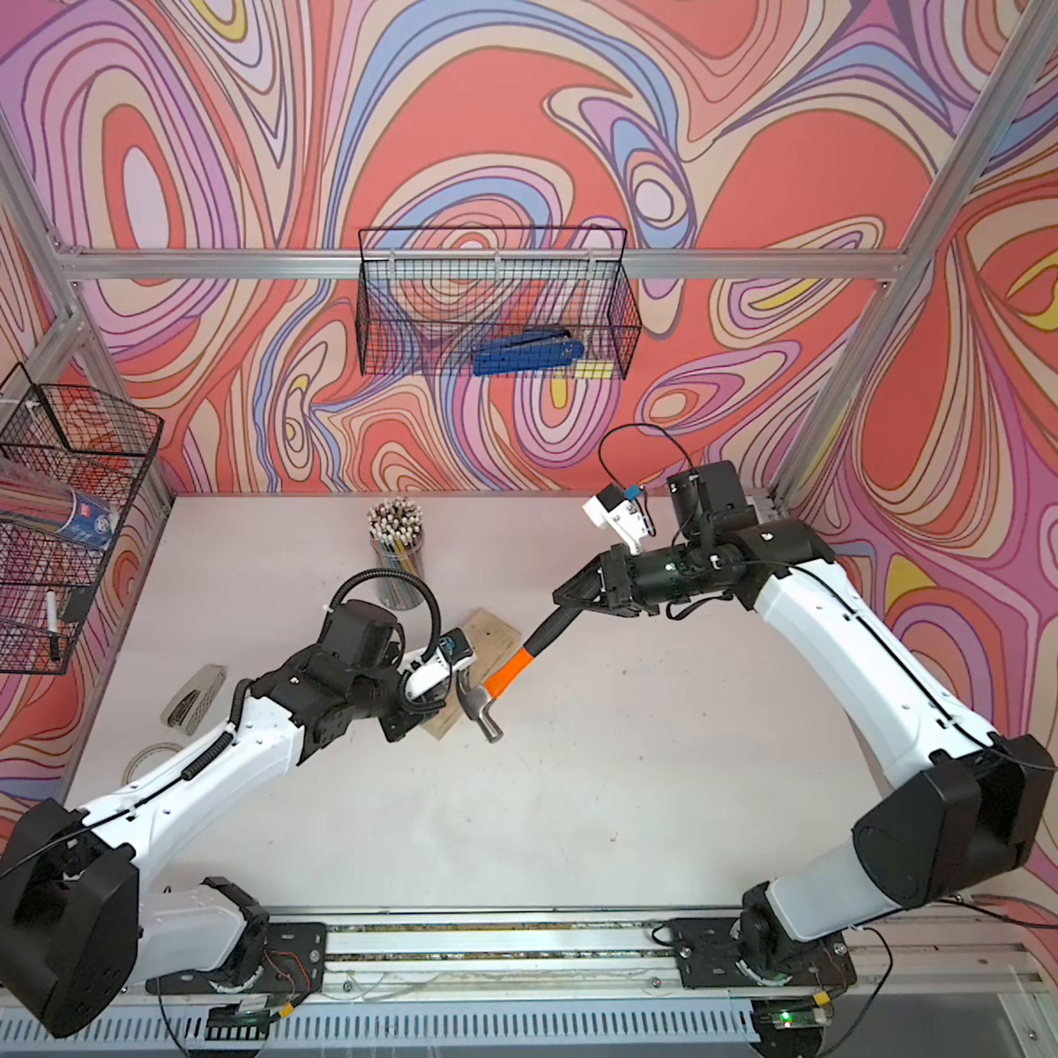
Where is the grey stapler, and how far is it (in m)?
(187, 704), 0.926 m
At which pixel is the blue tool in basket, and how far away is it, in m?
(522, 349), 0.837 m
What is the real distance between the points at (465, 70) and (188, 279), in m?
0.472
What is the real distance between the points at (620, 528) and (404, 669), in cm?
28.4
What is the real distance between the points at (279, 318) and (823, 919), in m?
1.008
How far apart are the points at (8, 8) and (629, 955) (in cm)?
127.8
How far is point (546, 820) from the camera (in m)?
0.858
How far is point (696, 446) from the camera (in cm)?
119.5
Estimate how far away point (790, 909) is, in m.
0.630
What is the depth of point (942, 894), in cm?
44.7
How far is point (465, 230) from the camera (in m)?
0.907
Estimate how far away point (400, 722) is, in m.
0.734
